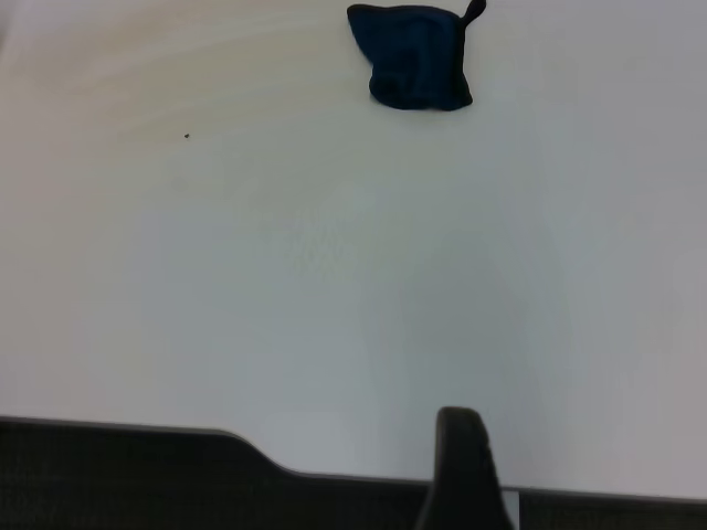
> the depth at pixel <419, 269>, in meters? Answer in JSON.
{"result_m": 0.508}
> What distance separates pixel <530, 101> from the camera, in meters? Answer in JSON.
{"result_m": 0.579}
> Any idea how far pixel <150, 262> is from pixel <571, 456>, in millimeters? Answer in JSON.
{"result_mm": 331}
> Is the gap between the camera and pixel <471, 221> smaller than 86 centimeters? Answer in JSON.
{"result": true}
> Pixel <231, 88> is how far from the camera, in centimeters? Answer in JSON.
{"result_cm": 58.8}
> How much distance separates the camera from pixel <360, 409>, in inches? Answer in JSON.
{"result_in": 18.2}
